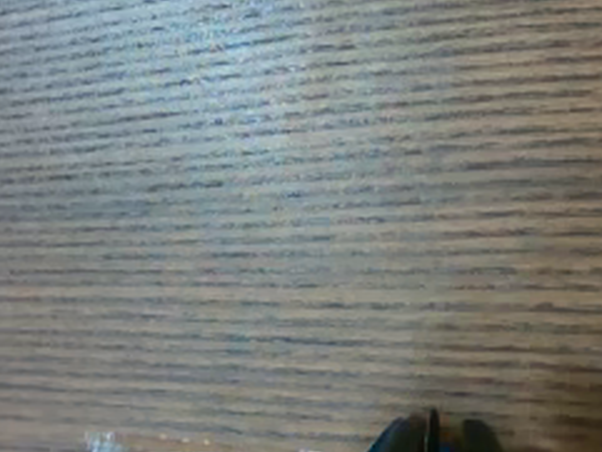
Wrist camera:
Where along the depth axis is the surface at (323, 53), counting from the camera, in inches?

Around 4.7 in.

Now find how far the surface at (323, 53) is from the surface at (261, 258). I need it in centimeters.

That's roughly 3.4 cm.

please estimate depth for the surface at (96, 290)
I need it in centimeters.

Approximately 14.7 cm.

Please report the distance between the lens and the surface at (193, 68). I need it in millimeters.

Roughly 130 mm.

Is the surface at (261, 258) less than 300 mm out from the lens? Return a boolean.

true

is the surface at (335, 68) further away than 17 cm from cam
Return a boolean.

false

